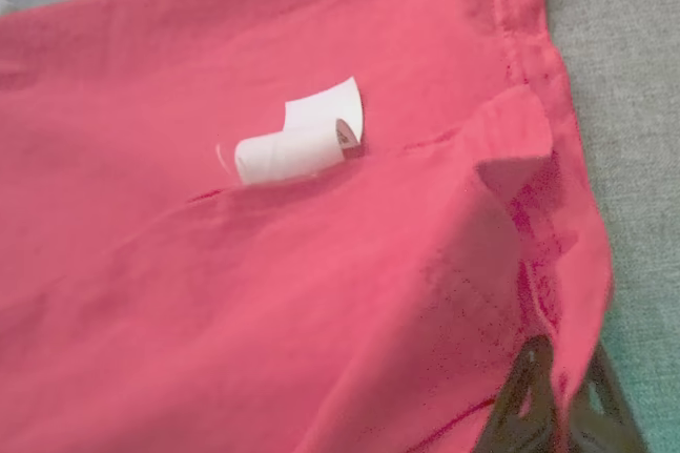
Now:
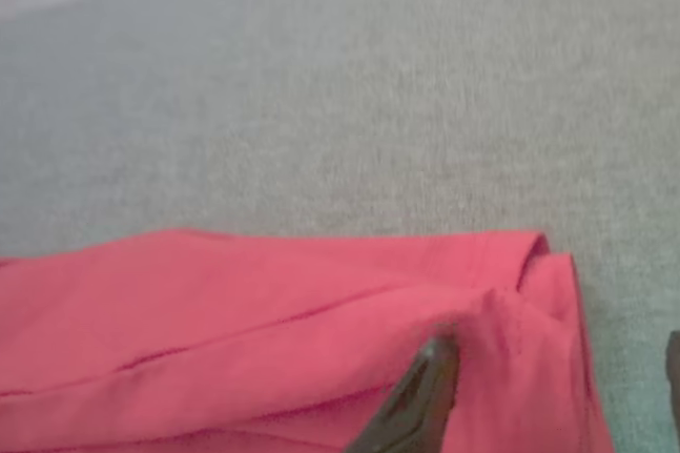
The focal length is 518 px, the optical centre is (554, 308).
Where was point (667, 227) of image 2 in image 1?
[658, 62]
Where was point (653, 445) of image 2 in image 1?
[644, 244]
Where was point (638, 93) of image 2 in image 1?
out of view
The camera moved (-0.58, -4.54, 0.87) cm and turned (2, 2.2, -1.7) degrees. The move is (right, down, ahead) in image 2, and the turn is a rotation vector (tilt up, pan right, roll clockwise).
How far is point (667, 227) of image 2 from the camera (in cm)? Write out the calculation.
Match in image 1: (658, 62)
Lens distortion: small
With the camera's turn undone = (658, 62) rotated by (-2, -2.2, 1.7) degrees = (643, 88)
Disparity in y = 88 - 227 = -139 px
Pixels from centre = 88 - 308 = -220 px
Depth = (focal length * move down - pixels from centre * move ahead) / disparity = (518 * (-4.54) - (-220) * 0.87) / (-139) = (-2351.72 - (-191.4)) / (-139) = -2160.32 / (-139) = 15.5 cm
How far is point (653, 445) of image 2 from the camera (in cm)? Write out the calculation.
Match in image 1: (644, 244)
Lens distortion: small
With the camera's turn undone = (644, 244) rotated by (-2, -2.2, 1.7) degrees = (625, 265)
Disparity in y = 265 - 445 = -180 px
Pixels from centre = 265 - 308 = -43 px
Depth = (focal length * move down - pixels from centre * move ahead) / disparity = (518 * (-4.54) - (-43) * 0.87) / (-180) = (-2351.72 - (-37.41)) / (-180) = -2314.31 / (-180) = 12.9 cm
